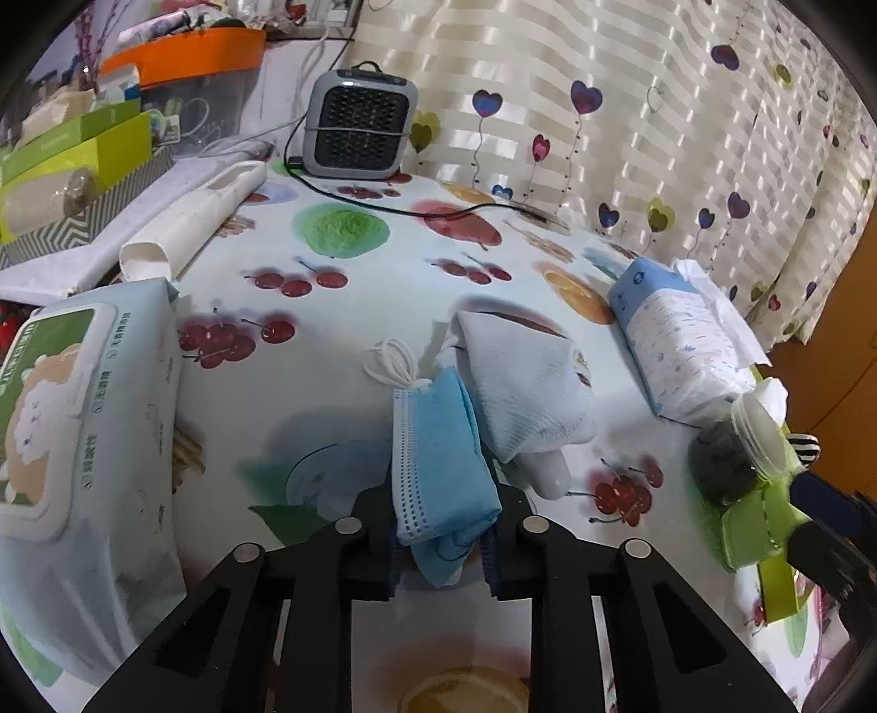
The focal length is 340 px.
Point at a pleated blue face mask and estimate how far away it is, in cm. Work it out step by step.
Position in the image: (438, 467)
Opposite edges: (392, 492), (487, 465)
Span in pixels = sqrt((487 - 392)**2 + (492 - 465)**2) = 99 px
Actual span ~ 2.7 cm
Depth = focal length * actual span / span in pixels = 340 * 2.7 / 99 = 9.3 cm
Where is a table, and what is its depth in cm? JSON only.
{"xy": [340, 384], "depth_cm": 16.3}
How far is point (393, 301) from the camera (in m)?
0.213
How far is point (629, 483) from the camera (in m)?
0.170
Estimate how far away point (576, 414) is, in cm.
13.3
